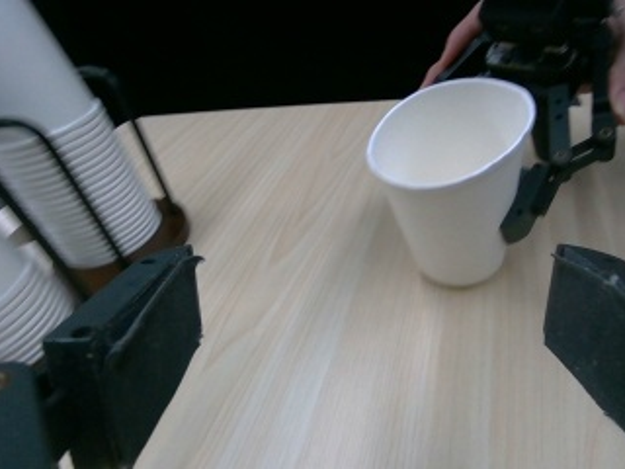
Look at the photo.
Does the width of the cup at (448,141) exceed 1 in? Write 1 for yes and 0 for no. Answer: 1
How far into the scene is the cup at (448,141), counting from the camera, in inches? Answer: Roughly 10.0 in.
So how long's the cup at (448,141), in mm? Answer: Maybe 113 mm.
